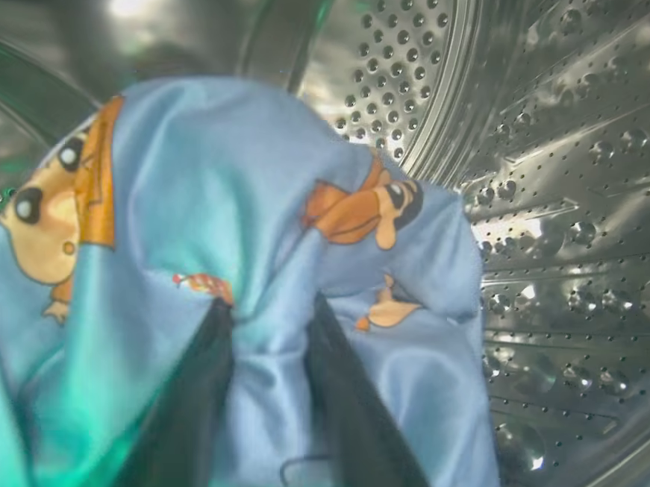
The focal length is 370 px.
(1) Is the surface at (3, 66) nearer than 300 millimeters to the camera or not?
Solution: yes
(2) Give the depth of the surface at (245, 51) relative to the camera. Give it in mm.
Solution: It's roughly 206 millimeters from the lens.
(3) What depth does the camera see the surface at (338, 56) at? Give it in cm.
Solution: Approximately 24.0 centimeters.
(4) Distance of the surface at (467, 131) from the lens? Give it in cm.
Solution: I'd say 28.0 centimeters.
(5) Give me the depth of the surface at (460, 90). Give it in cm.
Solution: That's 27.4 centimeters.
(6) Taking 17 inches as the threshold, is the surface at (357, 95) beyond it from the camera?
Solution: no
